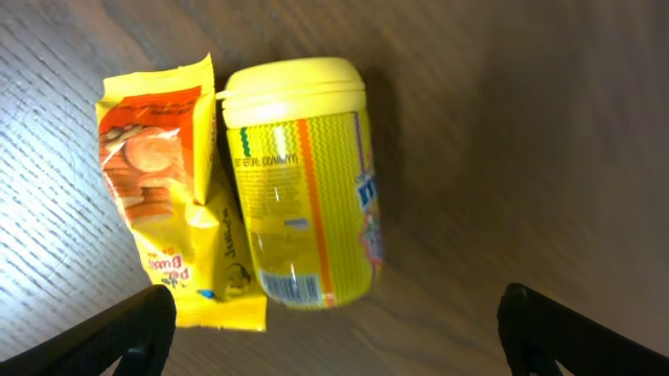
To pick up the yellow tub, how wide is it across? 0.052 metres
How much does the yellow tub measure along its longest side? 0.092 metres
Say the depth of the yellow tub. 0.120 metres
Check the length of the yellow snack pack. 0.110 metres
